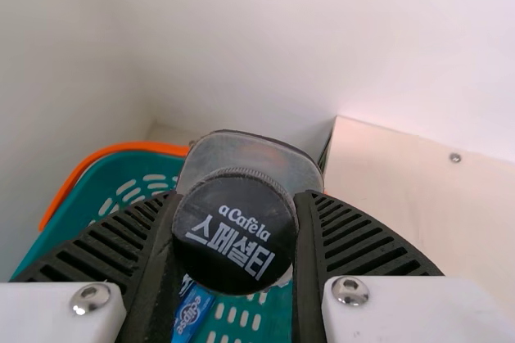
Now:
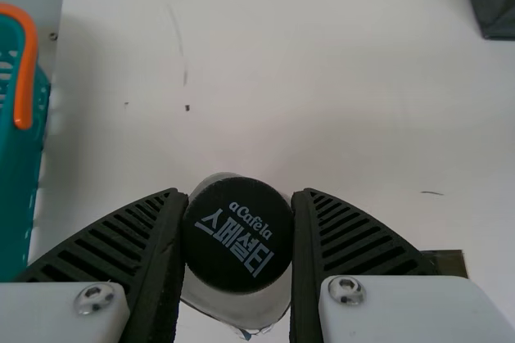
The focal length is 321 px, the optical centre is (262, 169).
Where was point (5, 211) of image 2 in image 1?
out of view
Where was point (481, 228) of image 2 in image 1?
out of view
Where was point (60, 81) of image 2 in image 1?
hidden
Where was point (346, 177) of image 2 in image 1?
out of view
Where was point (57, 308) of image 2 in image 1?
on the gripper
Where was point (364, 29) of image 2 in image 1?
out of view
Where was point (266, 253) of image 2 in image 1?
moved
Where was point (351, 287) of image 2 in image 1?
on the gripper
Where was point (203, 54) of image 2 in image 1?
[436, 253]
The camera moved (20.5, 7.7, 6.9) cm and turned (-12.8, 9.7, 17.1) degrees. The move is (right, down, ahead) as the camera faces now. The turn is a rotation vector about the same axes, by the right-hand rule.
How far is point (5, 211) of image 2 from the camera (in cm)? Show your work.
Match in image 1: out of view, so can't triangulate
Depth ≈ 22.0 cm
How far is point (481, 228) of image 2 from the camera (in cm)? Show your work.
Match in image 1: out of view, so can't triangulate
Depth ≈ 31.2 cm
